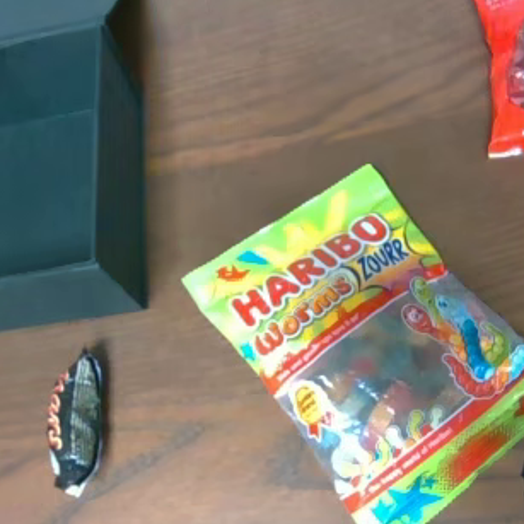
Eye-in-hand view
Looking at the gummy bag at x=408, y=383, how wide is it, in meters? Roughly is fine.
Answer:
About 0.13 meters.
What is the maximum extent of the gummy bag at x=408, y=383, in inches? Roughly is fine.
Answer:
About 7 inches.
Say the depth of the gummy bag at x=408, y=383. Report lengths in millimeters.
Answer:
About 293 millimeters.
